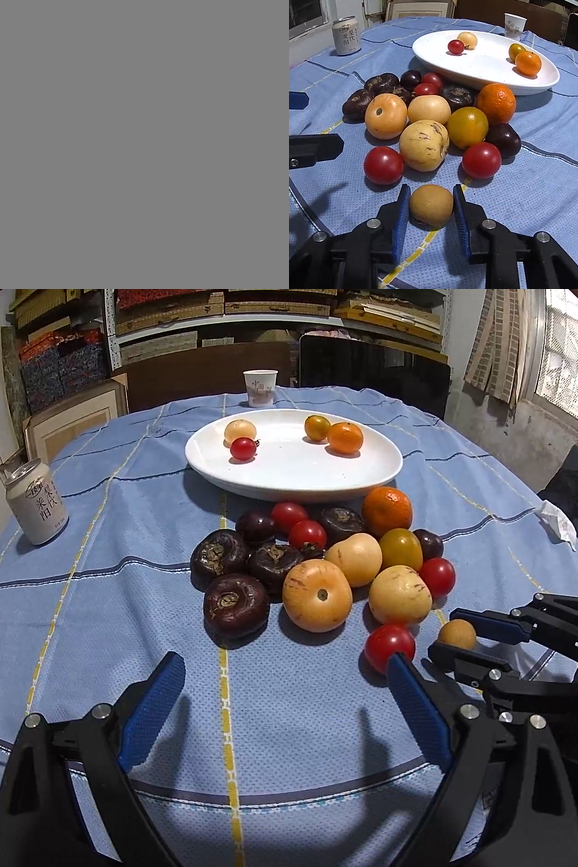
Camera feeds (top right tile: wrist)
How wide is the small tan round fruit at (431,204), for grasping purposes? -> about 2.9 cm
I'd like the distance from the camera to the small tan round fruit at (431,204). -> about 10.7 cm
